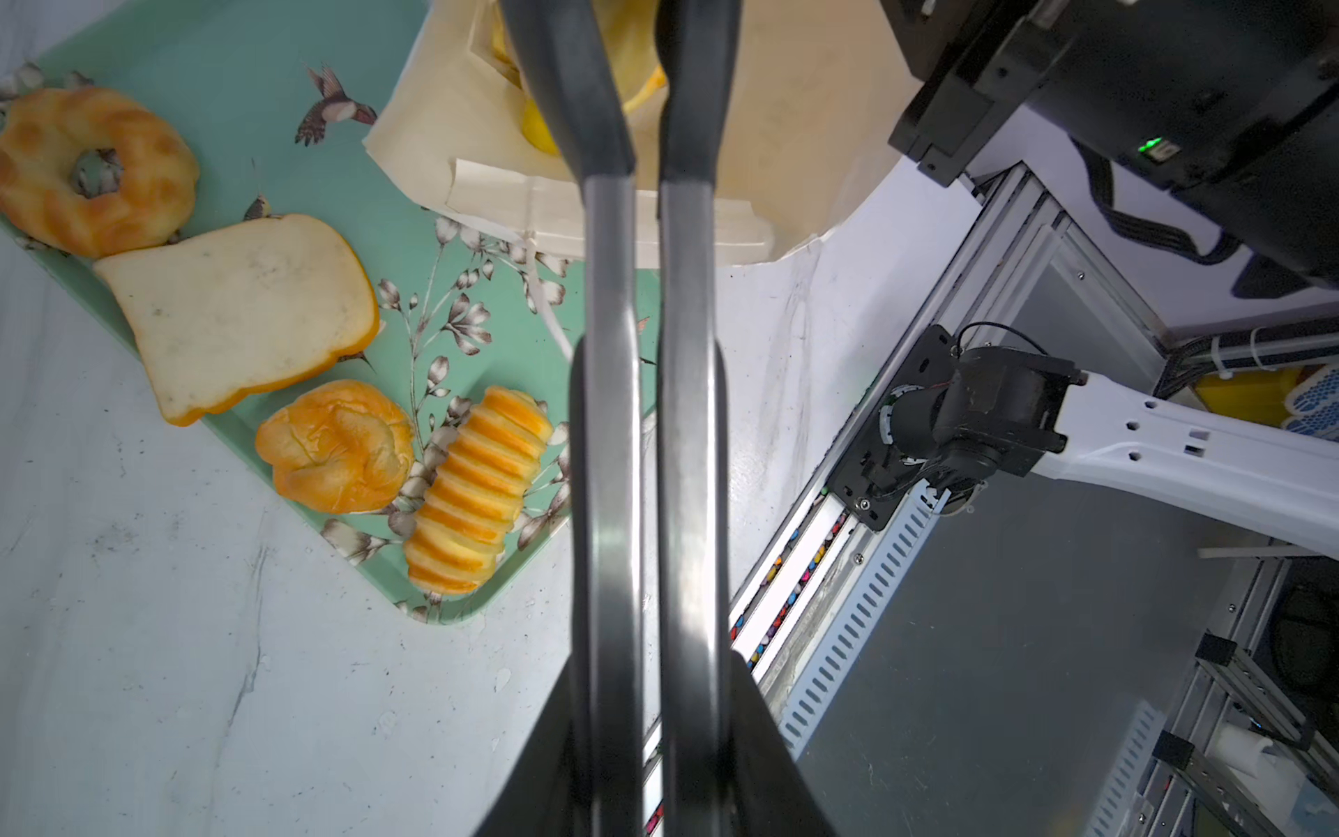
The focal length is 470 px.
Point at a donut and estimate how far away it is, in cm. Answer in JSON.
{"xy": [127, 210], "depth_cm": 30.7}
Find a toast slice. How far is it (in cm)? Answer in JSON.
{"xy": [248, 303], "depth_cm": 32.5}
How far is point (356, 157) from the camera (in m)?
0.36
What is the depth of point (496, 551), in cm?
34.4
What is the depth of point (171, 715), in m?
0.32
